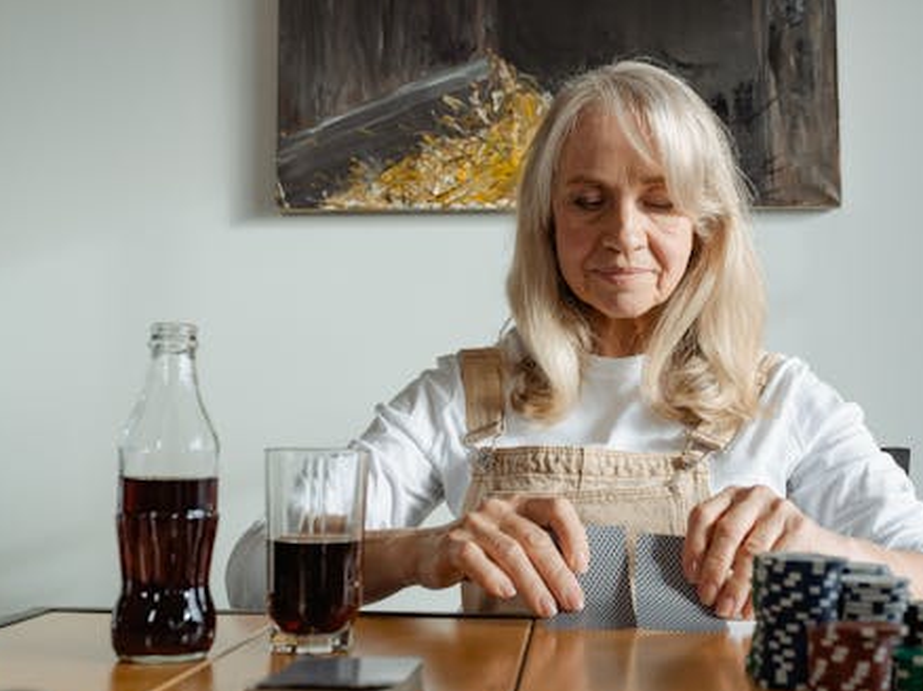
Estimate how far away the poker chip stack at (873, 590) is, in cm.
95.2
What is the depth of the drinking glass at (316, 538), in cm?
110.4
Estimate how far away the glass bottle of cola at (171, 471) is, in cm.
109.4
